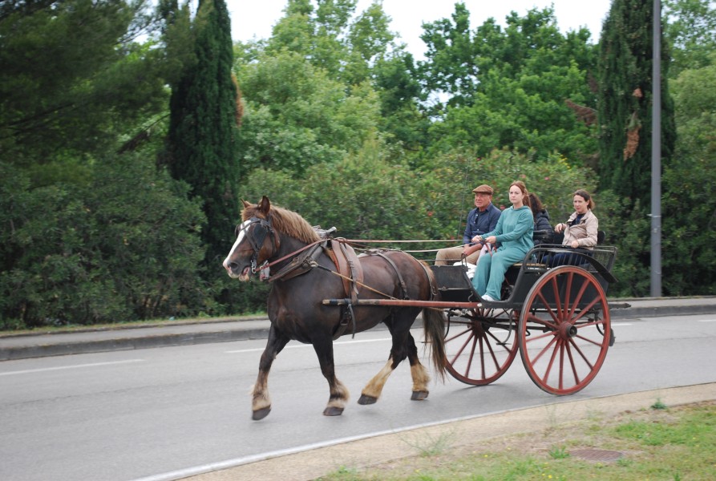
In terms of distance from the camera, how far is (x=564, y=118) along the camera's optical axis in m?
40.1

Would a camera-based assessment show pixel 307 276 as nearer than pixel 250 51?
Yes

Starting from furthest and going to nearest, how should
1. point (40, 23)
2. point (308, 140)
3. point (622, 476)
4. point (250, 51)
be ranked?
1. point (250, 51)
2. point (308, 140)
3. point (40, 23)
4. point (622, 476)

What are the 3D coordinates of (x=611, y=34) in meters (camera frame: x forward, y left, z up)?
(22.89, -7.07, 5.76)

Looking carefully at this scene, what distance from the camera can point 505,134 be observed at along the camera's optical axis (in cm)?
4059

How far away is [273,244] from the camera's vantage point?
7867mm

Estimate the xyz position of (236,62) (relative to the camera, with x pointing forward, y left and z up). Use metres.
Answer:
(32.47, 4.82, 7.03)

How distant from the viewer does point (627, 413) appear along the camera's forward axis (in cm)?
753

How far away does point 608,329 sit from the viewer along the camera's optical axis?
957 cm

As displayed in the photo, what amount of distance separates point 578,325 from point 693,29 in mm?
47918

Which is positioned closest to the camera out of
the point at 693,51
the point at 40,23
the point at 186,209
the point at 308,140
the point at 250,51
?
the point at 40,23

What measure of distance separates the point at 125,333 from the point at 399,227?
277 inches

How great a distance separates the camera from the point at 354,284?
26.8 ft

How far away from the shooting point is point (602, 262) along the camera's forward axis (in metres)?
9.94

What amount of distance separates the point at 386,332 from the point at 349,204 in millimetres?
3878

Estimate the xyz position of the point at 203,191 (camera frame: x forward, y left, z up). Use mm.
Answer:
(18547, 3498, 1115)

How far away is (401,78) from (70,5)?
34669mm

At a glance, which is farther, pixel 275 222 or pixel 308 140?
pixel 308 140

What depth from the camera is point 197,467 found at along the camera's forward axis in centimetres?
617

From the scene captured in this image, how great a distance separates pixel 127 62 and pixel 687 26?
147 feet

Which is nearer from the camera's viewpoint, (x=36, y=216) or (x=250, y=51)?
(x=36, y=216)

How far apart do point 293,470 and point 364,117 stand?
83.1ft

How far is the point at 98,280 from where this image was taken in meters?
16.0
